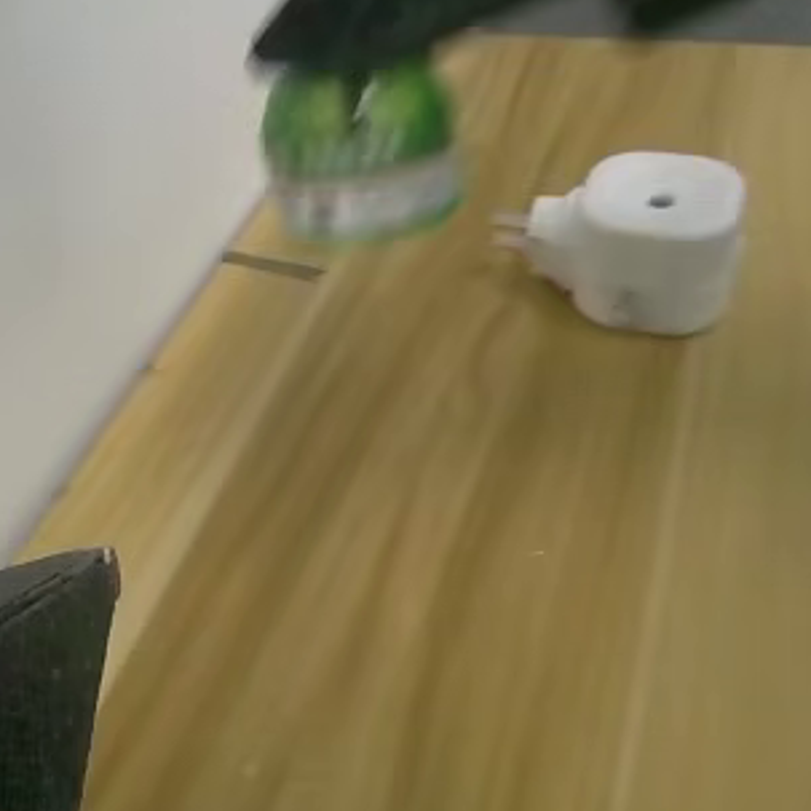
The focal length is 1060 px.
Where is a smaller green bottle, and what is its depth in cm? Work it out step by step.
Location: (359, 151)
Opposite edges: (267, 160), (451, 144)
Size in pixels = sqrt((451 - 267)**2 + (160 - 144)**2) = 185 px
Actual size ~ 4.1 cm
Depth = focal length * actual size / size in pixels = 1060 * 4.1 / 185 = 23.5 cm
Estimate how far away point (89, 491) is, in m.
0.344
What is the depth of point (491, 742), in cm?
26.4
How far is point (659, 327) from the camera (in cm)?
36.6
